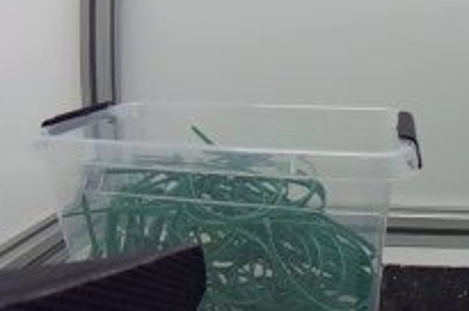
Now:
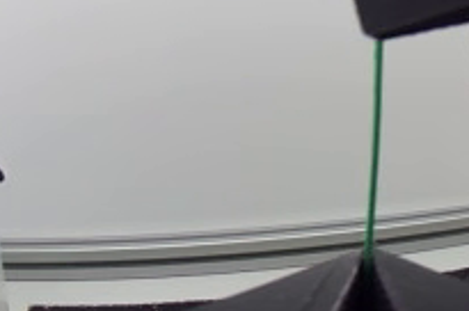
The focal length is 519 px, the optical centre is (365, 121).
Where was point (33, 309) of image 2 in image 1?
[388, 267]
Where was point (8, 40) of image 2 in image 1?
[362, 9]
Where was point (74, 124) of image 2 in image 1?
[425, 97]
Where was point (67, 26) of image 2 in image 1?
[428, 4]
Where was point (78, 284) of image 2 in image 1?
[415, 250]
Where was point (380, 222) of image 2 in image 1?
out of view
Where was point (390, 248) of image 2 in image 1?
out of view
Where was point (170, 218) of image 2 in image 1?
out of view
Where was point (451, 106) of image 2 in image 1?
out of view
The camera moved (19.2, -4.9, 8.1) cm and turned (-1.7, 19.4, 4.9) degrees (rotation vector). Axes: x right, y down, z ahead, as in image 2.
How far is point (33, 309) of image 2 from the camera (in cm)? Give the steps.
Match in image 1: (388, 267)
Lens distortion: too large to triangulate
Estimated depth ≈ 41.0 cm
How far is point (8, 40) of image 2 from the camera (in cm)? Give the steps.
Match in image 1: (362, 9)
Lens distortion: too large to triangulate
Estimated depth ≈ 48.7 cm
